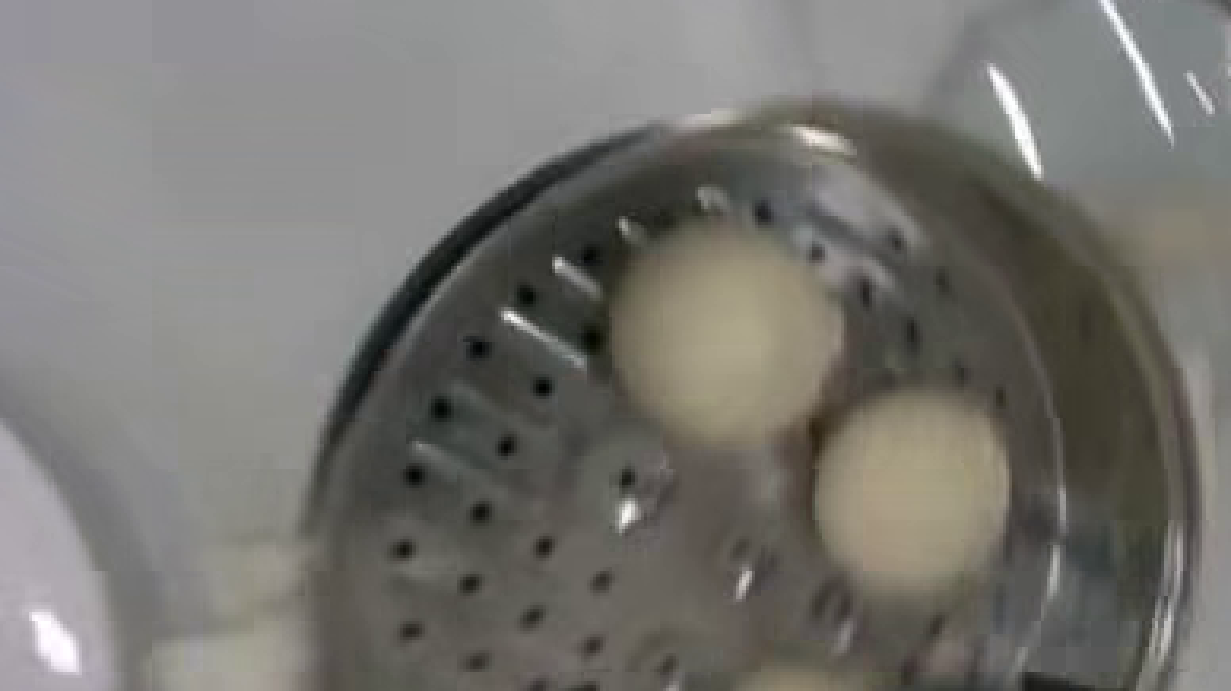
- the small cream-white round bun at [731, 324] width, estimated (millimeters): 74
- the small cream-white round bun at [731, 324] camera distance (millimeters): 321
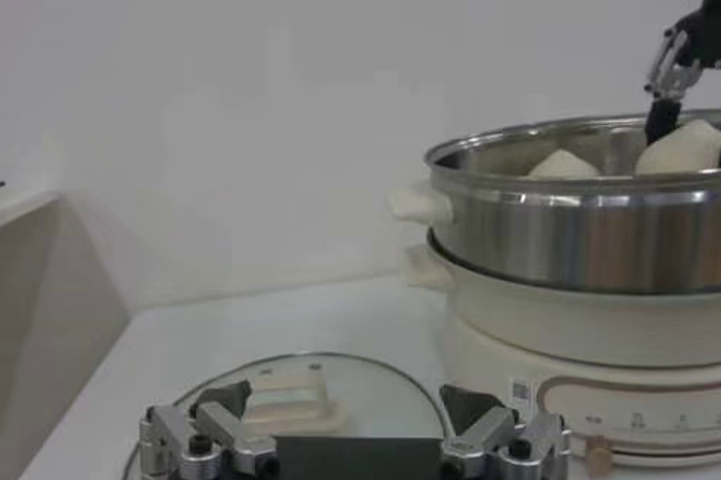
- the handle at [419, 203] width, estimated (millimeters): 47
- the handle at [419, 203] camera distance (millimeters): 388
